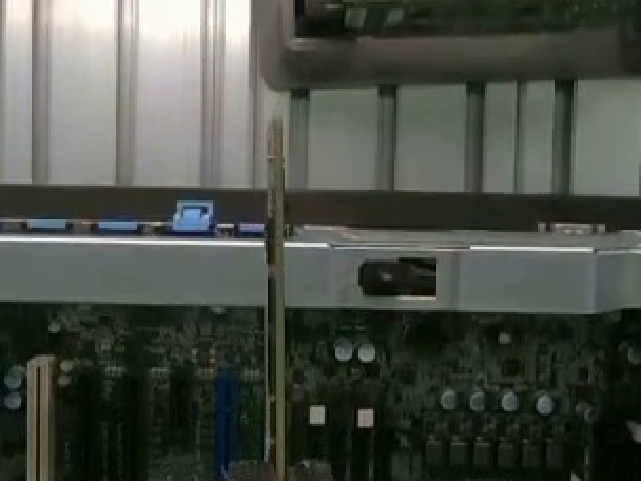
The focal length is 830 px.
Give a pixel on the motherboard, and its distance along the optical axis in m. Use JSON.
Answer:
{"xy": [448, 401], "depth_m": 0.363}

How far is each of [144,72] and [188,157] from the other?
43 millimetres

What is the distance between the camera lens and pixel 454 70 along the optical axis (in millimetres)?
380

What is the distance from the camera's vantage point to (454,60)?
14.86 inches

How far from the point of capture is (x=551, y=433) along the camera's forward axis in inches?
14.71

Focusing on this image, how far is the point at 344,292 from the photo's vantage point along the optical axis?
0.215 m

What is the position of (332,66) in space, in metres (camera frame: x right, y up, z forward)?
(0.005, 0.077, 0.370)

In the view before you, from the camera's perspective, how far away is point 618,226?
370 mm

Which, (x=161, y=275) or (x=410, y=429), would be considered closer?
(x=161, y=275)

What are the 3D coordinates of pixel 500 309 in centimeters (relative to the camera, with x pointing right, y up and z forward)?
(4.5, -1.7, 21.7)

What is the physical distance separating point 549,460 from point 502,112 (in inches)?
6.09

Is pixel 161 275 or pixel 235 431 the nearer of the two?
pixel 161 275

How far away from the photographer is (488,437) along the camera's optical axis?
0.372 meters

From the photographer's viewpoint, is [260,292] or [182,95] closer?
[260,292]

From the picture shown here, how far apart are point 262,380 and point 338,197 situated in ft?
0.285

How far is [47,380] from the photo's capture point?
1.134 ft

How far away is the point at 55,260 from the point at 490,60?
0.239 meters

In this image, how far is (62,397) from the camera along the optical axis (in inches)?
14.05

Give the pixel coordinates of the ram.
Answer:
(279, 315)
